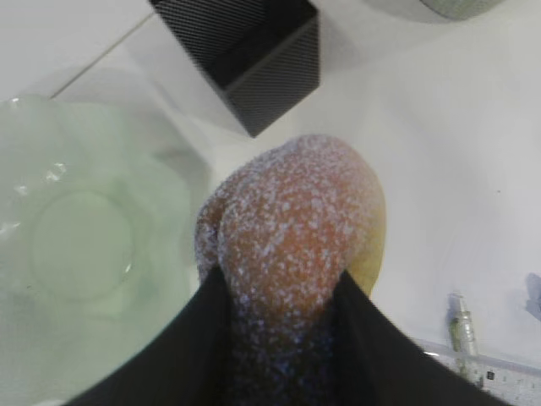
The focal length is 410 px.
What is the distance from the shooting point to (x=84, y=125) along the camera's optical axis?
1.020 ft

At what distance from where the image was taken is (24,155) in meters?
0.330

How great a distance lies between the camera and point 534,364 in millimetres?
290

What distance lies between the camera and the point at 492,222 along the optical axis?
1.002 feet

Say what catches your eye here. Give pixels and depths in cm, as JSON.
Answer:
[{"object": "plate", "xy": [76, 245], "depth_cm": 33.7}, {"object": "bread", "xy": [292, 224], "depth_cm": 10.3}]

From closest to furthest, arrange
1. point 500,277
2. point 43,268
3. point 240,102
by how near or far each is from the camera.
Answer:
point 240,102 → point 500,277 → point 43,268

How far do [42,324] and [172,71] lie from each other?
0.226m

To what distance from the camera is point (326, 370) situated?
3.89 inches

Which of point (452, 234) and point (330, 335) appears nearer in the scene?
point (330, 335)

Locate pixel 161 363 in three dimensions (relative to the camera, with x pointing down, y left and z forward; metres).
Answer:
(0.030, 0.019, 0.073)

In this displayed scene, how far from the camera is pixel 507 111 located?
1.032 feet

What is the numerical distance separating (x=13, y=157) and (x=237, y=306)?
303 millimetres

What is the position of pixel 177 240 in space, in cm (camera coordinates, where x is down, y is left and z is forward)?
(4.0, 7.3, 32.3)

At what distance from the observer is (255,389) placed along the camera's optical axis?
9.5cm

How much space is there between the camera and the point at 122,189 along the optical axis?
0.334 metres

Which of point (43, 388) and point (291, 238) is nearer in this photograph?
point (291, 238)

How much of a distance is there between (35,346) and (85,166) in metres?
0.142

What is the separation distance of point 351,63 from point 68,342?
1.019ft
